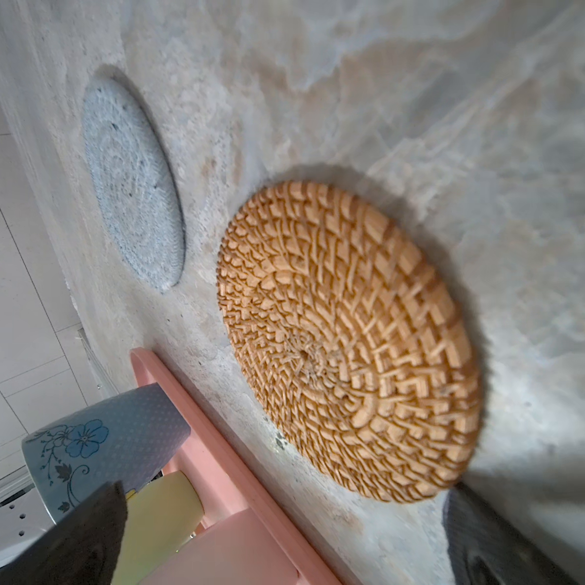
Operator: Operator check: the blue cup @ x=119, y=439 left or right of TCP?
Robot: Left, I think.
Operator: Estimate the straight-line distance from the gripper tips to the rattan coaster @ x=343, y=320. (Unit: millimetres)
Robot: 53 millimetres from the fingertips.
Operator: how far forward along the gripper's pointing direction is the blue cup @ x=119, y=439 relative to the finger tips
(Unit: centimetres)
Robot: Around 11.9 centimetres to go.
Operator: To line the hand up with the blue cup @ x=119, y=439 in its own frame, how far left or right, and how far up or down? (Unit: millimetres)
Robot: You'd move 114 millimetres left and 99 millimetres down.
